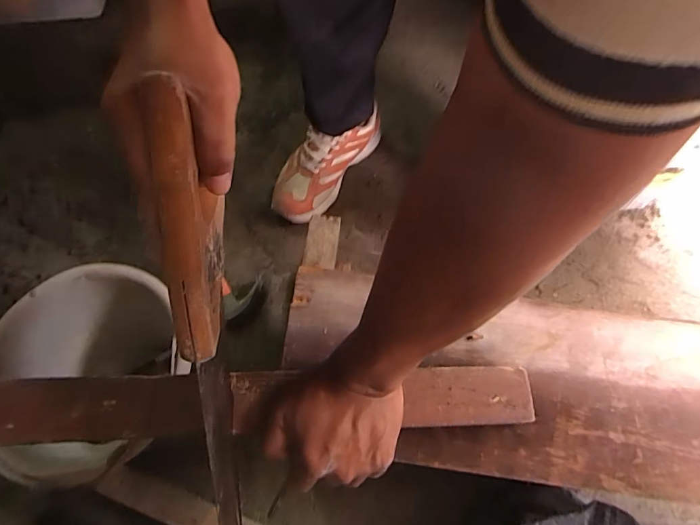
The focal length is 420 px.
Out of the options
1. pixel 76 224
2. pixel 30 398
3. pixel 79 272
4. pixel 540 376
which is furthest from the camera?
pixel 76 224

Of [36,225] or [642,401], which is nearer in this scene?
[642,401]

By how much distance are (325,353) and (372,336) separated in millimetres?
149

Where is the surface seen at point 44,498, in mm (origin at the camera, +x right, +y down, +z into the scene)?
(-434, 334, 577)

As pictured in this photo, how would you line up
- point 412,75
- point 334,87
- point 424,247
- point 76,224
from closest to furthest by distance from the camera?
point 424,247
point 334,87
point 76,224
point 412,75

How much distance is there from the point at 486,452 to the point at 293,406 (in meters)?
0.20

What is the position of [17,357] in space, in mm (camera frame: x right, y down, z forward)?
(-418, 119, 510)

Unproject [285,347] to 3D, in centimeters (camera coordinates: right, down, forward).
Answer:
(-6.6, 8.7, 42.8)

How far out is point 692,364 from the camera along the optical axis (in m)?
0.47

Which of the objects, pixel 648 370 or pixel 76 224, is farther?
pixel 76 224

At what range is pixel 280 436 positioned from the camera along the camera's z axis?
348 millimetres

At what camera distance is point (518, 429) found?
42.2 cm

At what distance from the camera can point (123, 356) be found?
63.0 centimetres

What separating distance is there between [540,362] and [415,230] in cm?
29.5

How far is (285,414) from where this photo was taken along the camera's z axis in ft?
1.13

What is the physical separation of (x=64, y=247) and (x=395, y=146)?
64.7cm

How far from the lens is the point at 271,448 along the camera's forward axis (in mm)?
349

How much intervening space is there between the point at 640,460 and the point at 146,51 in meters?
0.54

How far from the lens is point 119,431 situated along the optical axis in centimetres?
35.5

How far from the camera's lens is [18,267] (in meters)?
0.64

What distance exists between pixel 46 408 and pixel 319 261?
298 millimetres

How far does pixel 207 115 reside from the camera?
9.66 inches

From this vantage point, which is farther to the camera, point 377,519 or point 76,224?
point 76,224
